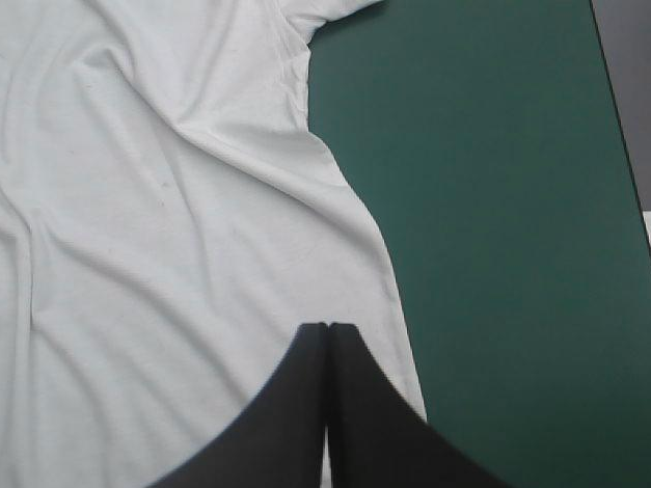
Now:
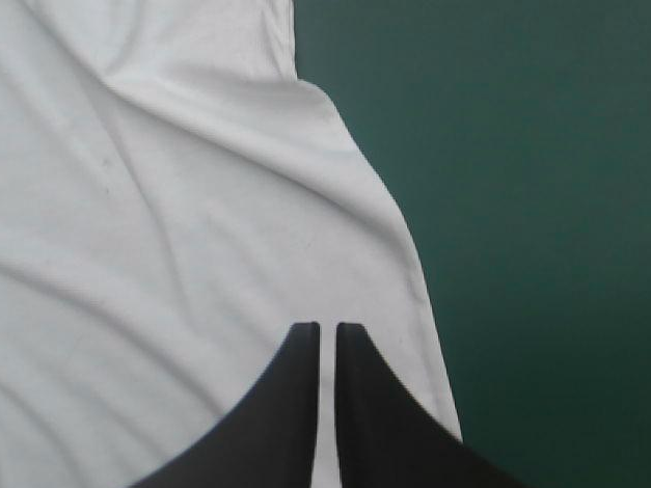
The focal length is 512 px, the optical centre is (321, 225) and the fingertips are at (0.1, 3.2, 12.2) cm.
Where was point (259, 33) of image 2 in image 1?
[283, 105]
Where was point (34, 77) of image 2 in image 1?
[123, 125]
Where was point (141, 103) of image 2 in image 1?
[198, 143]
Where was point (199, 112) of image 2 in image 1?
[237, 151]
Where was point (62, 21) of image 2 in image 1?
[151, 89]
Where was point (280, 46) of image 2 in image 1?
[298, 111]
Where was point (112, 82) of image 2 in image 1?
[180, 128]
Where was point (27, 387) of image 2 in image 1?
[75, 348]
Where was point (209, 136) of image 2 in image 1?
[242, 168]
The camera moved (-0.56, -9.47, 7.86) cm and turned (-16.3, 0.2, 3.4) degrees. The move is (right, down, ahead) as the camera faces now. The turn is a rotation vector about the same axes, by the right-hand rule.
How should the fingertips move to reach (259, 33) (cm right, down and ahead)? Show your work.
In image 1: (283, 105)
Lens distortion: small
Without the rotation = (283, 105) rotated by (16.3, -0.2, -3.4) degrees = (264, -62)
Parallax in y = -62 − 33 = -95 px
Pixels from centre = -62 − 225 = -287 px
Depth = (focal length × move down − pixels from centre × move ahead) ÷ parallax = (512 × (-9.47) − (-287) × 7.86) ÷ (-95) = (-4848.64 − (-2255.82)) ÷ (-95) = -2592.82 ÷ (-95) = 27.3 cm
Right of the camera = (x − centre x) × depth ÷ focal length = (259 − 321) × 27.3 ÷ 512 = -3.3 cm
Down from the camera = (y − centre y) × depth ÷ focal length = (33 − 225) × 27.3 ÷ 512 = -10.2 cm
Offset = (right, down, depth) − fingertips = (-3.3, -10.2, 27.3) − (0.1, 3.2, 12.2) = (-3.4, -13.4, 15.1) cm
If I closed now, would that point be between the fingertips? no
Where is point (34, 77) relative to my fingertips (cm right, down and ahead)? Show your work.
In image 1: (123, 125)
Lens distortion: small
Without the rotation = (123, 125) rotated by (16.3, -0.2, -3.4) degrees = (90, -26)
Parallax in y = -26 − 77 = -103 px
Pixels from centre = -26 − 225 = -251 px
Depth = (focal length × move down − pixels from centre × move ahead) ÷ parallax = (512 × (-9.47) − (-251) × 7.86) ÷ (-103) = (-4848.64 − (-1972.86)) ÷ (-103) = -2875.78 ÷ (-103) = 27.9 cm
Right of the camera ≈ -15.4 cm
Down from the camera ≈ -8.0 cm
Offset = (right, down, depth) − fingertips = (-15.4, -8.0, 27.9) − (0.1, 3.2, 12.2) = (-15.5, -11.2, 15.7) cm
If I closed now, would that point be between the fingertips? no
